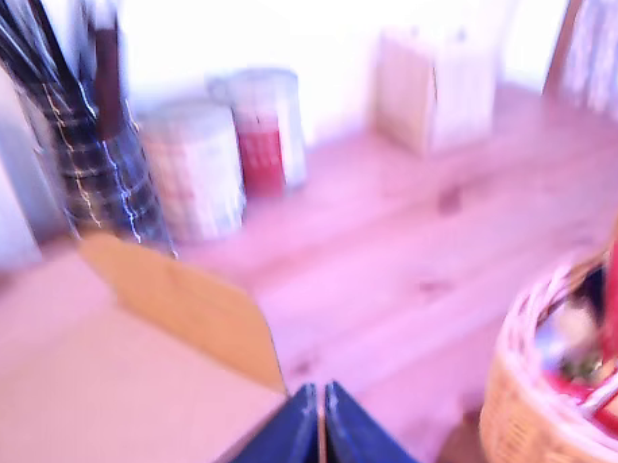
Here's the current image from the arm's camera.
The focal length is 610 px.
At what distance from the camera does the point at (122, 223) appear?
About 0.607 meters.
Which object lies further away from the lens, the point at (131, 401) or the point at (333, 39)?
The point at (333, 39).
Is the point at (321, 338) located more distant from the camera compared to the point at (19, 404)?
Yes.
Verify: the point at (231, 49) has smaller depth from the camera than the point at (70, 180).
No.
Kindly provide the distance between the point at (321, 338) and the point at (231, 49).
About 0.357 meters.
